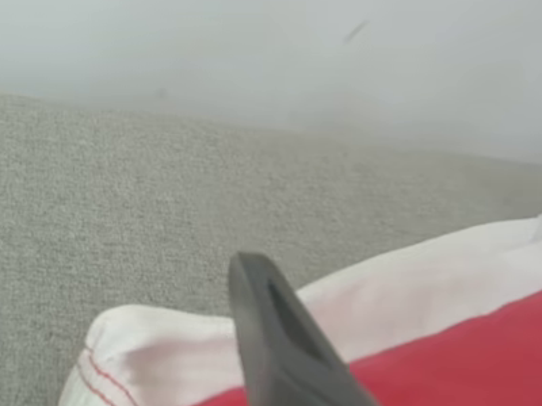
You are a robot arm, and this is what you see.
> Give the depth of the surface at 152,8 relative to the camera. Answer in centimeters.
42.6
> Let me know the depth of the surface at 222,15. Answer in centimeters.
44.4
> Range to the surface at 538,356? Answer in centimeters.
24.6
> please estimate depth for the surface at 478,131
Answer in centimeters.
56.7
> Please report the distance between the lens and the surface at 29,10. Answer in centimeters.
40.2
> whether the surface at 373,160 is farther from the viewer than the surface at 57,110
Yes
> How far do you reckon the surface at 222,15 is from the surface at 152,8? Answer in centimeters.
4.7
